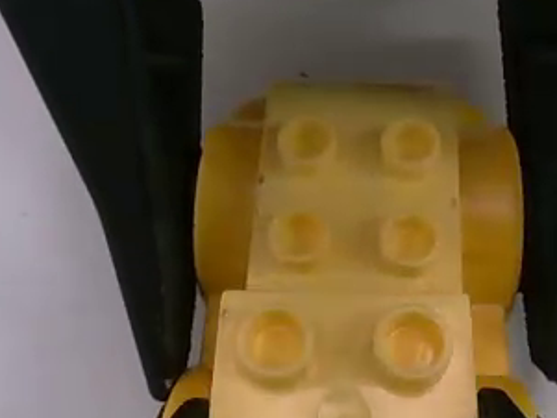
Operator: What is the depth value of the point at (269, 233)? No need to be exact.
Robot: approximately 11 centimetres
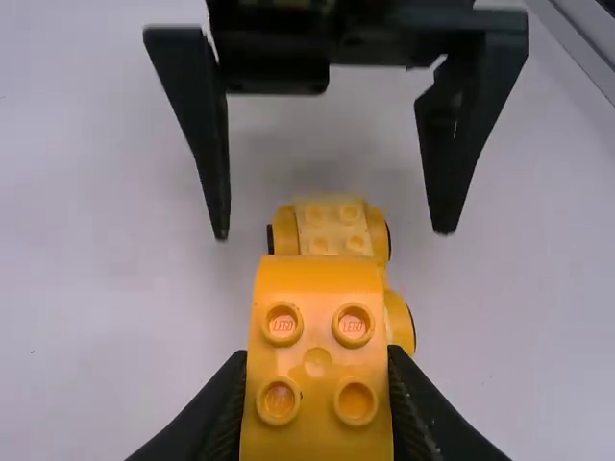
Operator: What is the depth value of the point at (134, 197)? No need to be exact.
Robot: approximately 22 centimetres
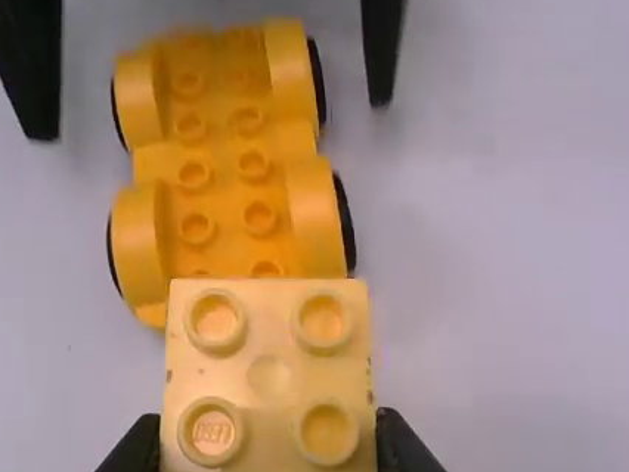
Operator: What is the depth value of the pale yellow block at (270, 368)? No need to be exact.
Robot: approximately 9 centimetres
